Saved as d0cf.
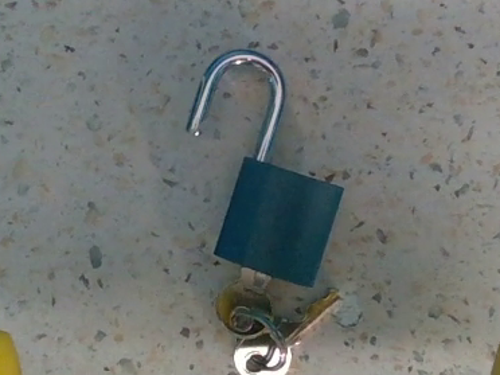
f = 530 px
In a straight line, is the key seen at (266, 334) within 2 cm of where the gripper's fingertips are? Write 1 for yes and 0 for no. 0
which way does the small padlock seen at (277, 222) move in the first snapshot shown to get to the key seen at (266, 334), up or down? down
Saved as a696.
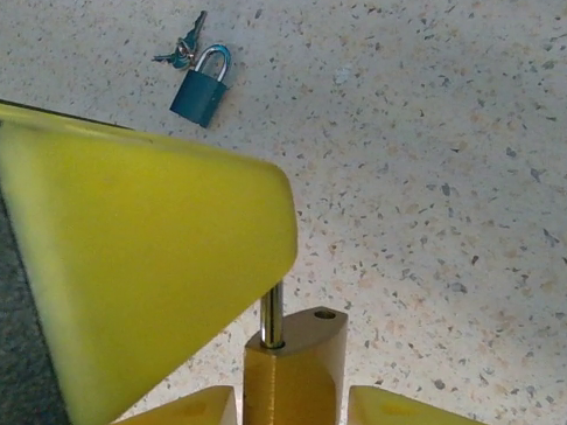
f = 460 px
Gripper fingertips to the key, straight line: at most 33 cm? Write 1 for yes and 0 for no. 1
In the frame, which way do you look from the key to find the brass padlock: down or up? down
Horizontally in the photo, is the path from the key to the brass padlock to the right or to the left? right
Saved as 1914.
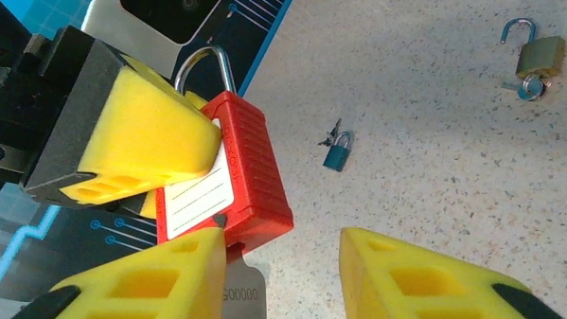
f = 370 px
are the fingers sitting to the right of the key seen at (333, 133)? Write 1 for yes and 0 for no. 0
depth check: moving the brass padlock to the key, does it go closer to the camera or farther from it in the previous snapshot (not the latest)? farther
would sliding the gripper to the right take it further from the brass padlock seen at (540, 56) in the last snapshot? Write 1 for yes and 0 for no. 0
